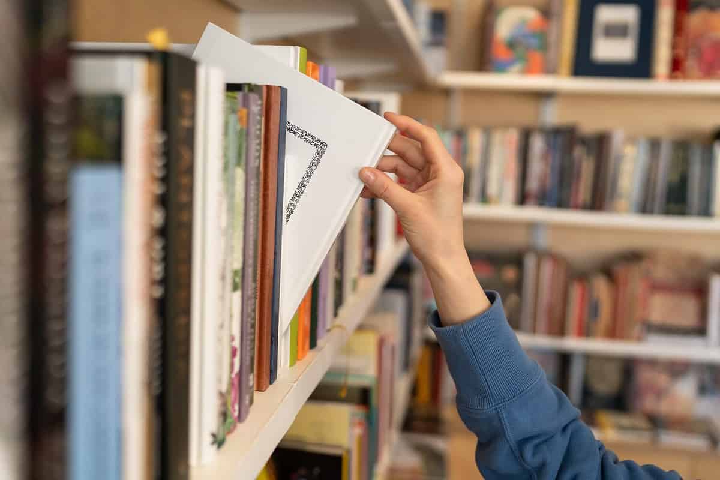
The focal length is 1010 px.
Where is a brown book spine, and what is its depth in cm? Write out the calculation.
Location: (266, 234)
Edges: (261, 390), (272, 87)
Span in pixels = sqrt((272 - 261)**2 + (390 - 87)**2) = 303 px
Real span ~ 21.7 cm
Depth = focal length * real span / span in pixels = 1010 * 21.7 / 303 = 72.3 cm
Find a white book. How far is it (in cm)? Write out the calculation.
Location: (207, 264)
Edges: (201, 462), (210, 68)
Span in pixels = sqrt((210 - 201)**2 + (462 - 68)**2) = 394 px
Real span ~ 23.7 cm
Depth = focal length * real span / span in pixels = 1010 * 23.7 / 394 = 60.8 cm
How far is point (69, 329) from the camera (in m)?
0.519
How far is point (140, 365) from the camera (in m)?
0.549
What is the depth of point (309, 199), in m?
0.803
